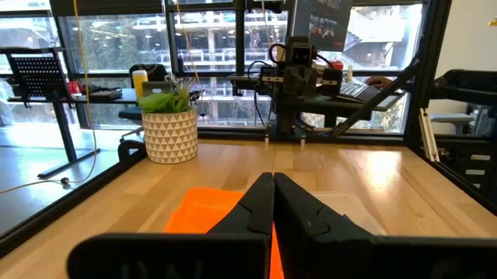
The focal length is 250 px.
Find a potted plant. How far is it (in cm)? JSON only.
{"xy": [168, 115], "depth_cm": 58.3}
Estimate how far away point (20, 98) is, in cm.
220.4
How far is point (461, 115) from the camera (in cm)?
149.7
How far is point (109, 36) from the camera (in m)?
3.043
